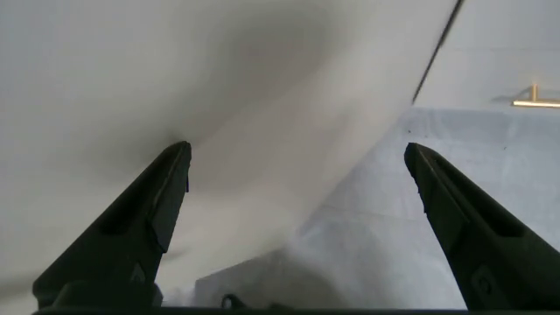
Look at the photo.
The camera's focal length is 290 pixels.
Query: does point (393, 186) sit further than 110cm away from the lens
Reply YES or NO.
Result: NO
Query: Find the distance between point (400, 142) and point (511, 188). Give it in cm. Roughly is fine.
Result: 23
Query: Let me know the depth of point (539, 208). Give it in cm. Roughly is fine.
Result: 57
